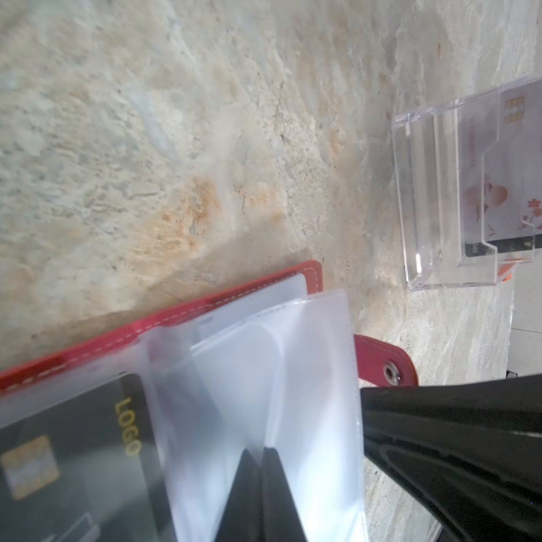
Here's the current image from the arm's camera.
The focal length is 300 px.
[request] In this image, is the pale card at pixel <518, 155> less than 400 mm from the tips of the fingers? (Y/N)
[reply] Y
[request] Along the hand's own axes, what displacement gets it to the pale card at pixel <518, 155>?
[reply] right: 160 mm, up: 73 mm, forward: 133 mm
